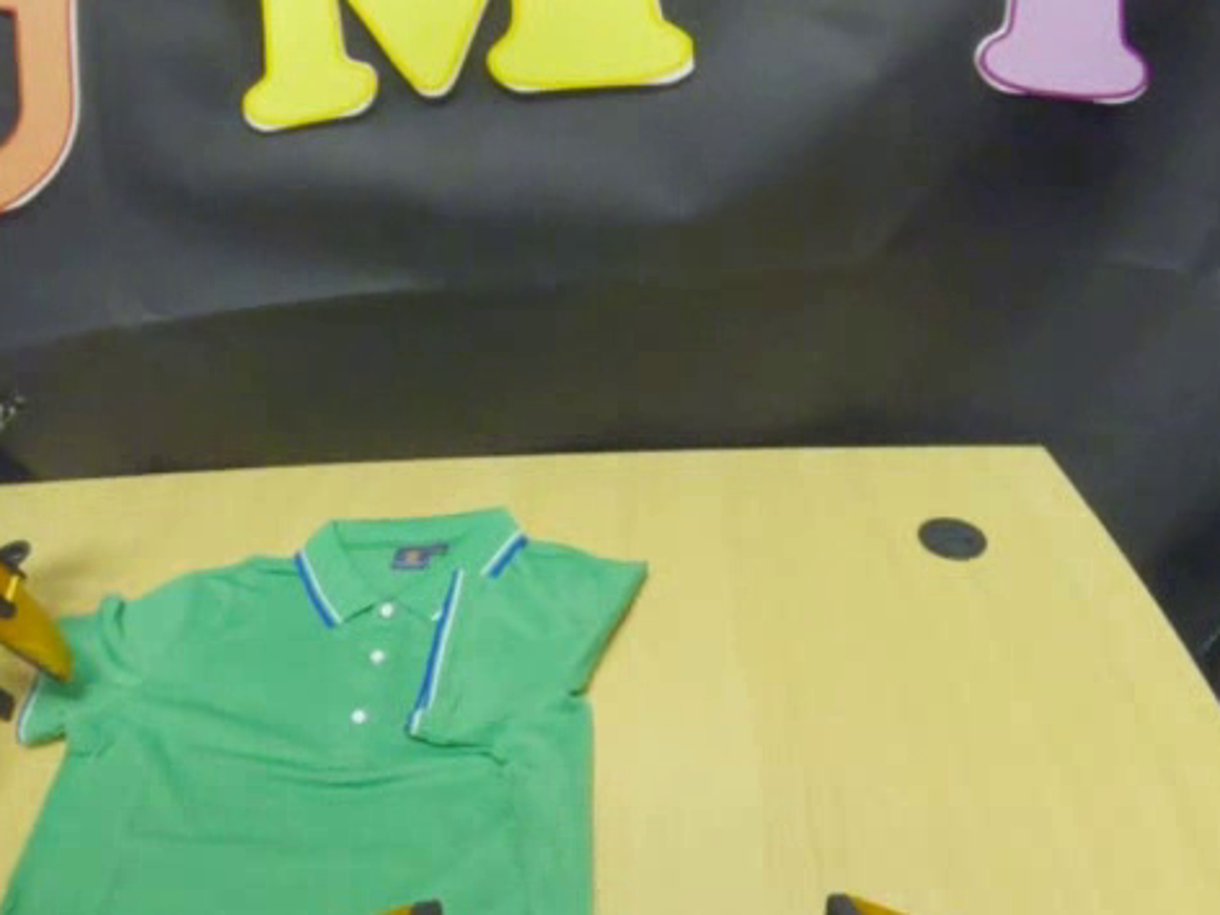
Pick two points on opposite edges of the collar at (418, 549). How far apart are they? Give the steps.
Actual size ≈ 17.2 cm
Edges: (303, 582), (515, 522)
Size in the image = √((515 - 303)² + (582 - 522)²) = 220 px
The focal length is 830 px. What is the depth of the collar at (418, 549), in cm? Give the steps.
Distance = focal length × actual size / size in the image = 830 × 17.2 / 220 = 64.9 cm
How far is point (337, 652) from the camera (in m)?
0.53
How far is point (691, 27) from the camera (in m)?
0.49
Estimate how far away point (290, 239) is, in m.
0.61
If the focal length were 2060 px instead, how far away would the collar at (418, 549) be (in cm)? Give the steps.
Distance = focal length × actual size / size in the image = 2060 × 17.2 / 220 = 161.1 cm
